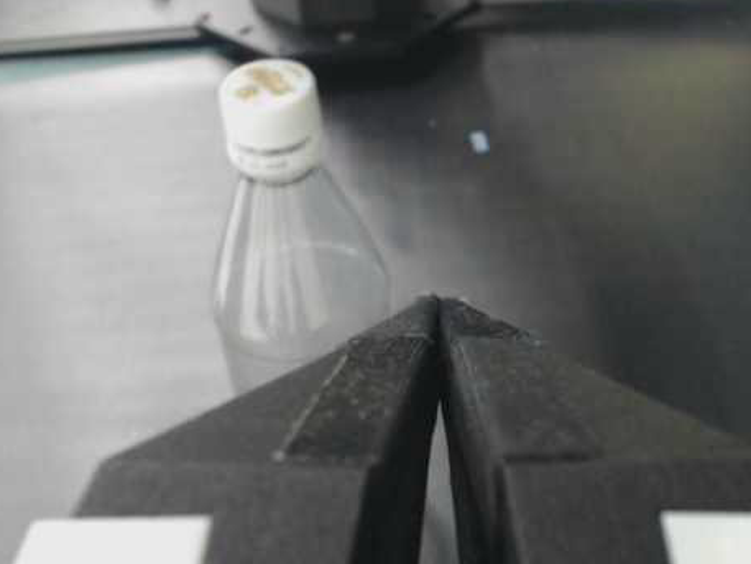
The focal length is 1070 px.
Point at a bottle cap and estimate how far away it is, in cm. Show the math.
Pixel: (267, 97)
Opposite edges: (262, 61), (282, 181)
Size in pixels = sqrt((282 - 262)^2 + (181 - 61)^2) = 122 px
Real size ≈ 4.1 cm
Depth = focal length * real size / size in pixels = 1070 * 4.1 / 122 = 36.0 cm
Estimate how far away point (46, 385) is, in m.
0.550
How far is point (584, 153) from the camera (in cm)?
66.6
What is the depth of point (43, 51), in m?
0.837
